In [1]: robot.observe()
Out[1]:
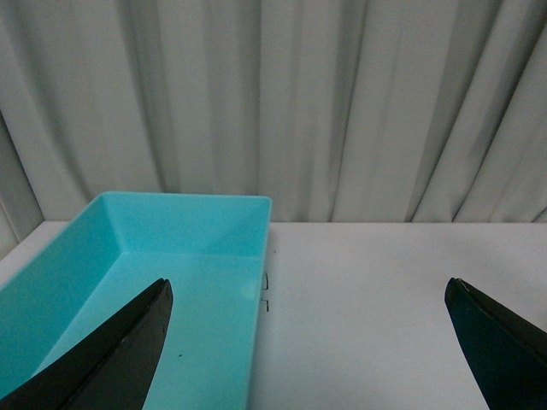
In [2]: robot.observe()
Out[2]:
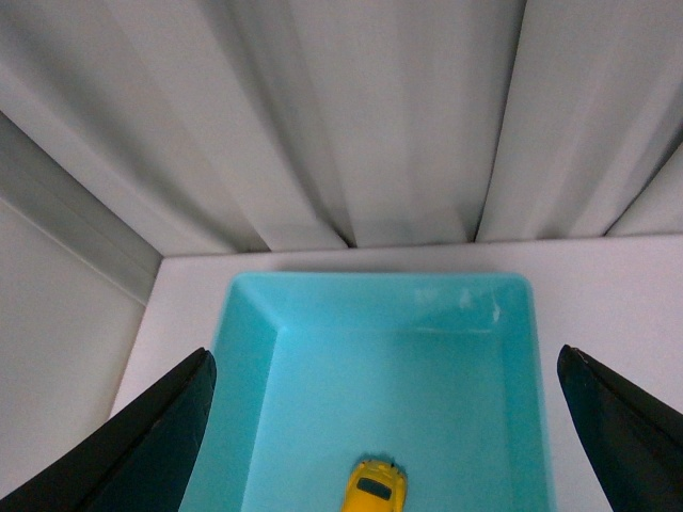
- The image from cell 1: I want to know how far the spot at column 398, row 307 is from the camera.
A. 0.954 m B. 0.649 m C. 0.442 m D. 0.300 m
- C. 0.442 m
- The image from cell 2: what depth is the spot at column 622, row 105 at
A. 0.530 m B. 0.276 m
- B. 0.276 m
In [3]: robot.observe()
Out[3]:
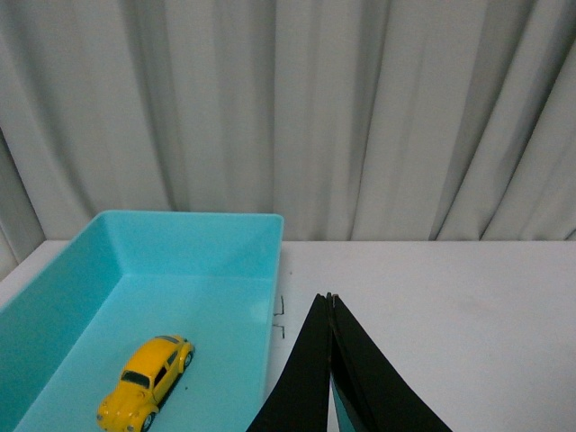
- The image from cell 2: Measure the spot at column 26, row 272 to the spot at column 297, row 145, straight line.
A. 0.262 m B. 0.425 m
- A. 0.262 m
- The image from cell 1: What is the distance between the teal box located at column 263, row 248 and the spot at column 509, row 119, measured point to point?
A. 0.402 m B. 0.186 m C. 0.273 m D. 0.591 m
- A. 0.402 m
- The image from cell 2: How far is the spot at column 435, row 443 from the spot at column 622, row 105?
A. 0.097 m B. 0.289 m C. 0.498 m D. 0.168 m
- B. 0.289 m
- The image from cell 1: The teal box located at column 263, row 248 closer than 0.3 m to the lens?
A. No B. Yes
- A. No
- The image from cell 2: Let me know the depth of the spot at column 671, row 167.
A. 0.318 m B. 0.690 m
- A. 0.318 m
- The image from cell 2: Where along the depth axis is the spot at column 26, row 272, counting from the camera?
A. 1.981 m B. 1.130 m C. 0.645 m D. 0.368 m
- D. 0.368 m
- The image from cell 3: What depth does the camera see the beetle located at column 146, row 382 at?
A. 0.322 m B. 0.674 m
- A. 0.322 m
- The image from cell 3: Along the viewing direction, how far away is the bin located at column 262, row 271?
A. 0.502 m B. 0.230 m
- A. 0.502 m
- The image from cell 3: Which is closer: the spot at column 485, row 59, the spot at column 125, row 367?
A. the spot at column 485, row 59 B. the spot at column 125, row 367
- B. the spot at column 125, row 367
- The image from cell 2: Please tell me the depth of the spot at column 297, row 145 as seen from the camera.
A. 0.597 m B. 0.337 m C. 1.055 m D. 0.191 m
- B. 0.337 m
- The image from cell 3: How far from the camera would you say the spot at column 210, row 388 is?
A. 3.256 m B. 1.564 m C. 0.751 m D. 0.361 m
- D. 0.361 m
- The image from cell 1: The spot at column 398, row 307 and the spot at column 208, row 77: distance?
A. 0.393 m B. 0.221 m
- A. 0.393 m
